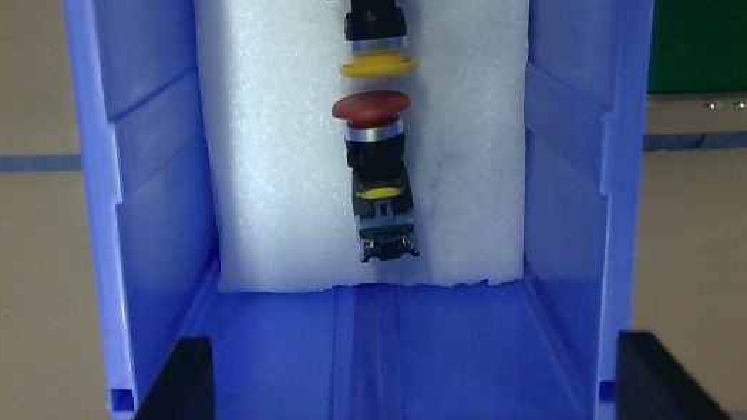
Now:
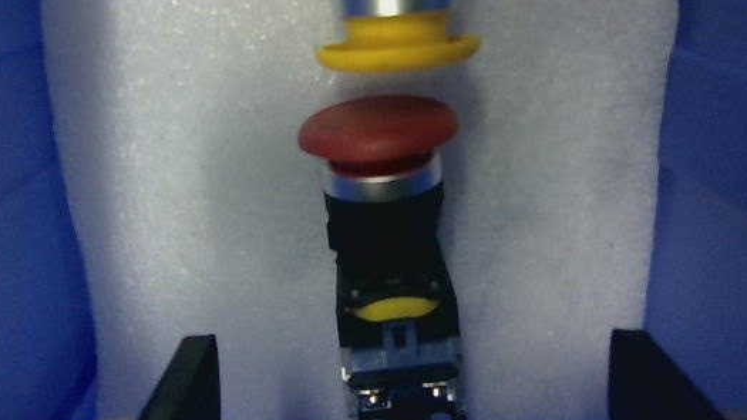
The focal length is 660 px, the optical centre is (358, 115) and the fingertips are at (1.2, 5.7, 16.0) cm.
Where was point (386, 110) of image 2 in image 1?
[375, 96]
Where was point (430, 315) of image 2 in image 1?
[398, 196]
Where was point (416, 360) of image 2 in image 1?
[392, 222]
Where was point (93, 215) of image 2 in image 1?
[221, 158]
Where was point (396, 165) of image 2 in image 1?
[380, 122]
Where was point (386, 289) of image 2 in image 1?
[376, 184]
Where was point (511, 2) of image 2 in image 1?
[439, 40]
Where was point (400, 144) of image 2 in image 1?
[382, 111]
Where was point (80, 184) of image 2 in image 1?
[215, 140]
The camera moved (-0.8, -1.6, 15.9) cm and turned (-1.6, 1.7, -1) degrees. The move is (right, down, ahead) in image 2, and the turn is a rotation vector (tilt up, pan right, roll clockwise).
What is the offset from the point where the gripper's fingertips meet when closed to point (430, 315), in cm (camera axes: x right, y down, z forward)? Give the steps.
Same point in image 1: (398, 196)
Lens distortion: small
Corrected for the turn = (398, 196) rotated by (1.6, -1.7, 1) degrees = (377, 178)
Parallax in y = 178 - 315 = -137 px
Pixels from centre = 178 - 115 = 63 px
Depth = (focal length · move down - pixels from centre · move ahead) / parallax = (660 · (-1.6) - 63 · 15.9) / (-137) = (-1056 - 1001.7) / (-137) = -2057.7 / (-137) = 15.0 cm
Right of the camera = (x - centre x) · depth / focal length = (430 - 358) · 15.0 / 660 = 1.6 cm
Down from the camera = (y - centre y) · depth / focal length = (315 - 115) · 15.0 / 660 = 4.5 cm
From the fingertips = (right, down, depth) - fingertips = (1.6, 4.5, 15.0) - (1.2, 5.7, 16.0) = (0.4, -1.2, -1.0) cm
Is that point where the fingertips would close? maybe
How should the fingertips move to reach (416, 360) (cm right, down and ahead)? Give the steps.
Same point in image 1: (392, 222)
Lens distortion: small
Corrected for the turn = (392, 222) rotated by (1.6, -1.7, 1) degrees = (371, 203)
Parallax in y = 203 - 360 = -157 px
Pixels from centre = 203 - 115 = 88 px
Depth = (focal length · move down - pixels from centre · move ahead) / parallax = (660 · (-1.6) - 88 · 15.9) / (-157) = (-1056 - 1399.2) / (-157) = -2455.2 / (-157) = 15.6 cm
Right of the camera = (x - centre x) · depth / focal length = (416 - 358) · 15.6 / 660 = 1.4 cm
Down from the camera = (y - centre y) · depth / focal length = (360 - 115) · 15.6 / 660 = 5.8 cm
From the fingertips = (right, down, depth) - fingertips = (1.4, 5.8, 15.6) - (1.2, 5.7, 16.0) = (0.2, 0.1, -0.4) cm
Is that point where the fingertips would close? yes
